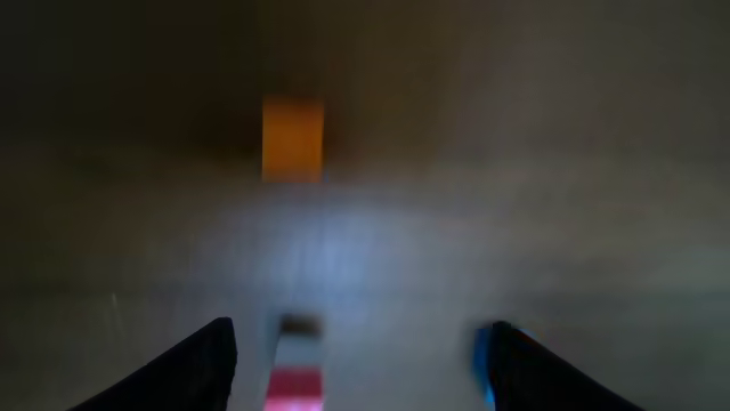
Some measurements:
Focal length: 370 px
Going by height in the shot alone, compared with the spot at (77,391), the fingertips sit higher.
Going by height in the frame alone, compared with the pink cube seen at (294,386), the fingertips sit higher.
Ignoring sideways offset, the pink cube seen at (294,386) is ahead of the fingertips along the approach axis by 49 mm.
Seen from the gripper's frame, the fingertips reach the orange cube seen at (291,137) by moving 32 mm left, 30 mm up and 88 mm forward.
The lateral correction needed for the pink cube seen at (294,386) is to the left.
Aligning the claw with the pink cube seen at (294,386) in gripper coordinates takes 32 mm left and 82 mm down.
